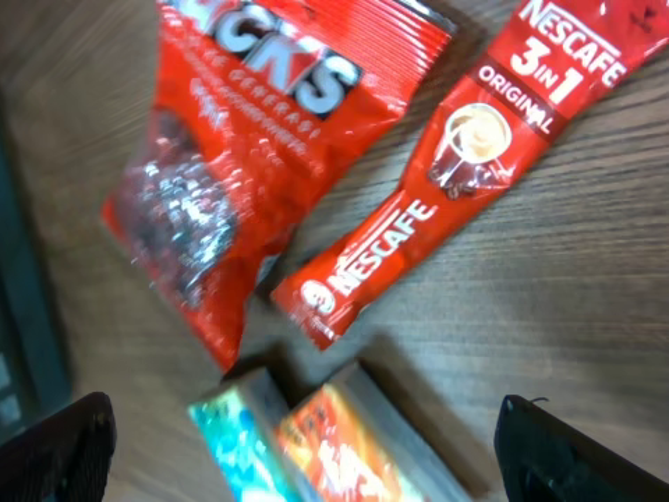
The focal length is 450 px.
Relative to my fingers, the red bag near (570, 46) is on my right.
Aligning the fingers with the red bag near (570, 46), as seen in the wrist camera, takes a vertical move of 7 cm up.
The red bag near (570, 46) lies ahead of the gripper tips, along the gripper axis, by 5 cm.
